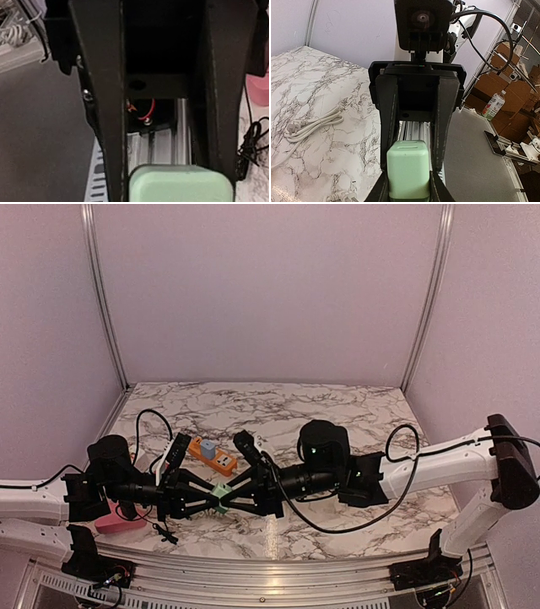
Query: Depth reading at pixel <95, 13>? Round it.
Result: Pixel <95, 13> sits about 0.11 m away.
Query: depth of pixel <78, 148> relative to pixel <170, 91>, how much more
Round it.
Result: Looks like 0.30 m.
Query: 0.11 m — is pixel <155, 174> closer than that to the camera?
Result: yes
Query: In terms of distance from the camera, does pixel <60, 53> exceed pixel <174, 108>?
Result: no
